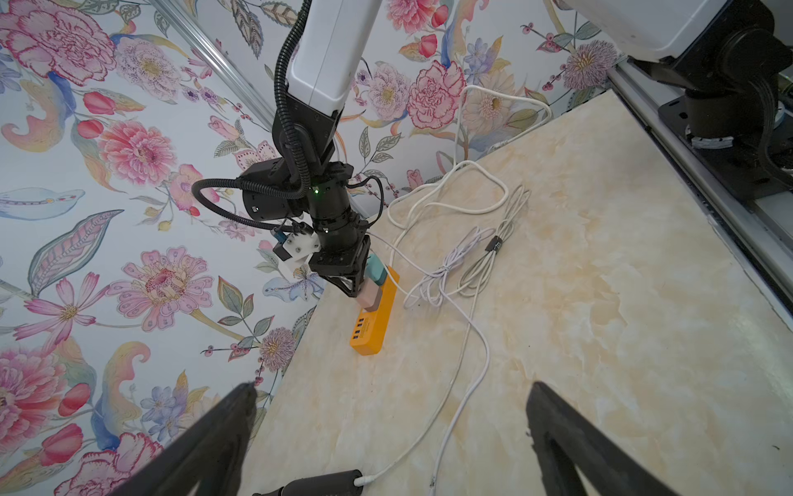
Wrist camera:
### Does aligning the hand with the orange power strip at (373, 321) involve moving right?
nope

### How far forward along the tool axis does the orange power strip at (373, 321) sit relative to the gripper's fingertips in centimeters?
30.8

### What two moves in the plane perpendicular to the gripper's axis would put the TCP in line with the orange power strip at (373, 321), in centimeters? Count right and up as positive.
(-3.4, -24.3)

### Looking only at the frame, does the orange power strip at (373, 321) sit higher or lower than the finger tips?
higher

